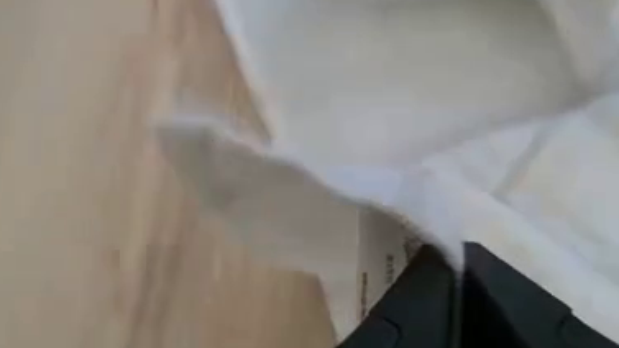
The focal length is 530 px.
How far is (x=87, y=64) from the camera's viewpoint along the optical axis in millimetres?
216

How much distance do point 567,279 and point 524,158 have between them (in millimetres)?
56

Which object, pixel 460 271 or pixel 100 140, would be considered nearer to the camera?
pixel 460 271

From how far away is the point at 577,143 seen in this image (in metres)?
0.229

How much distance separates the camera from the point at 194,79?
0.222m

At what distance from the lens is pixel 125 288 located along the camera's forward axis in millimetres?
187

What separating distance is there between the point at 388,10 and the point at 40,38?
147mm

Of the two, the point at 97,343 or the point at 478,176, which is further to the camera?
the point at 478,176

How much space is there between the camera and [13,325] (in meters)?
0.178

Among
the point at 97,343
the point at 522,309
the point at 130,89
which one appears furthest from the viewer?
the point at 130,89

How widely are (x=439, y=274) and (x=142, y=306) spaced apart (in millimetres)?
129

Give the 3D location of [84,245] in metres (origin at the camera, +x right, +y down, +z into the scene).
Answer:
(-0.074, 0.024, 0.190)

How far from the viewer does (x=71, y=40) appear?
21.8 centimetres

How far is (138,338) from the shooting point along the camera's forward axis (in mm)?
182

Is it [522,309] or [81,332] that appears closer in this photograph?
[522,309]

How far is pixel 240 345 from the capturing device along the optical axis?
186 mm

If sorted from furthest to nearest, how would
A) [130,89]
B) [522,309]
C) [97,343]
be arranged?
[130,89] → [97,343] → [522,309]

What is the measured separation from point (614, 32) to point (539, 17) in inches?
2.01

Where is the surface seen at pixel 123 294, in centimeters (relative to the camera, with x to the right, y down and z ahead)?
(-6.1, 4.0, 18.7)

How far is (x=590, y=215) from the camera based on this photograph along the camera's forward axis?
0.218 metres

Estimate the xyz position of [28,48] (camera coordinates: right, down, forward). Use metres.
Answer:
(-0.103, -0.047, 0.214)

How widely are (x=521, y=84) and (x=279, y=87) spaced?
0.398 ft

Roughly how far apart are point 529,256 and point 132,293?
14.8cm
